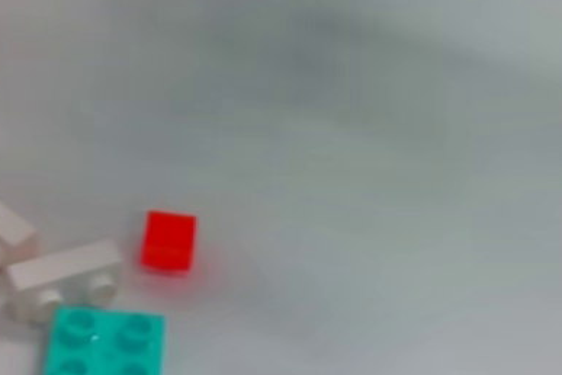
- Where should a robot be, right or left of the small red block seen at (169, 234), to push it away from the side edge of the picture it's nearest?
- left
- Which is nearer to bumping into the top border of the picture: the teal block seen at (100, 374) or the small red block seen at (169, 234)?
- the small red block
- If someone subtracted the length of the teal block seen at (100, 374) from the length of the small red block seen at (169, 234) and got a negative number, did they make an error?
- no
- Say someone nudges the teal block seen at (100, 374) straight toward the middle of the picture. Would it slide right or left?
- right
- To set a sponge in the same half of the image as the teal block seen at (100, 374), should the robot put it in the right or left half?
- left
